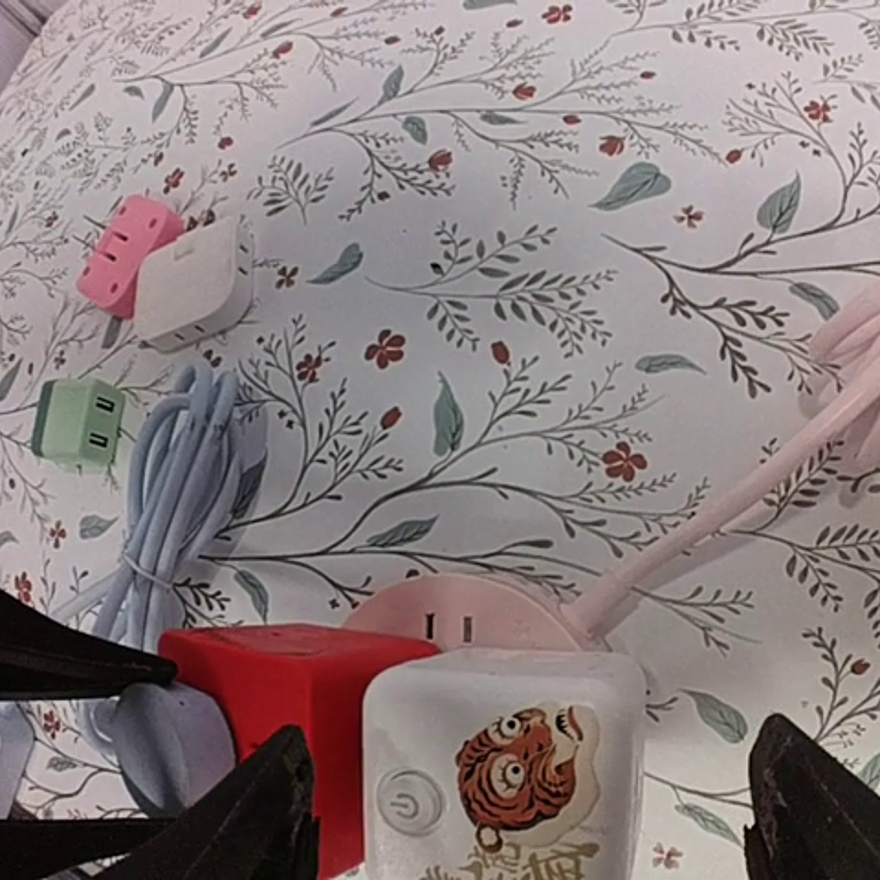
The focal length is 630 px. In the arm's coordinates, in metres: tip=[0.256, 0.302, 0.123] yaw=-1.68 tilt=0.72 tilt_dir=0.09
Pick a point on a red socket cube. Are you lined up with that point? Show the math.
Red socket cube: pixel (297, 673)
Spot straight below the gripper: (551, 730)
Gap right in the image: about -0.055 m
Gap up in the image: about 0.010 m
Image right, in the arm's axes = (cos(yaw), sin(yaw)) = (cos(-1.68), sin(-1.68)) = (-0.109, -0.994)
Image up, in the arm's axes = (-sin(yaw), cos(yaw)) = (0.994, -0.109)
Move = gap right * image right + gap up * image up = -0.055 * (-0.109, -0.994) + 0.010 * (0.994, -0.109) = (0.016, 0.054) m
New position = tip + move = (0.256, 0.302) + (0.016, 0.054) = (0.272, 0.356) m
Distance to move = sqrt(0.016^2 + 0.054^2) = 0.056 m
Lined up (within 0.02 m)? 0.056 >= 0.02, so no
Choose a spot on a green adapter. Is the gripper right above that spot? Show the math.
Green adapter: pixel (77, 413)
Spot straight below the gripper: (551, 730)
Gap right in the image: about -0.233 m
Gap up in the image: about 0.108 m
Image right, in the arm's axes = (cos(yaw), sin(yaw)) = (cos(-1.68), sin(-1.68)) = (-0.109, -0.994)
Image up, in the arm's axes = (-sin(yaw), cos(yaw)) = (0.994, -0.109)
Move = gap right * image right + gap up * image up = -0.233 * (-0.109, -0.994) + 0.108 * (0.994, -0.109) = (0.133, 0.220) m
New position = tip + move = (0.256, 0.302) + (0.133, 0.220) = (0.389, 0.522) m
Distance to move = sqrt(0.133^2 + 0.220^2) = 0.257 m
Lined up (within 0.02 m)? 0.257 >= 0.02, so no
